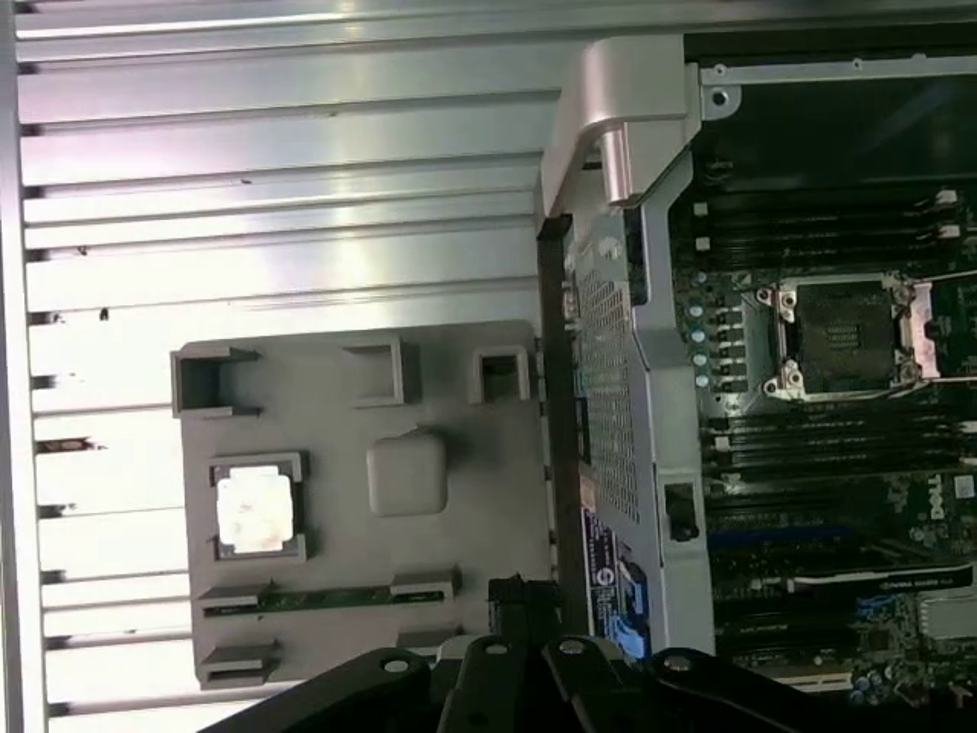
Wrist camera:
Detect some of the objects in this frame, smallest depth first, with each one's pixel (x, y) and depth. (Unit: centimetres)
silver CPU chip: [255, 507]; 34.9 cm
open computer tower: [757, 252]; 36.2 cm

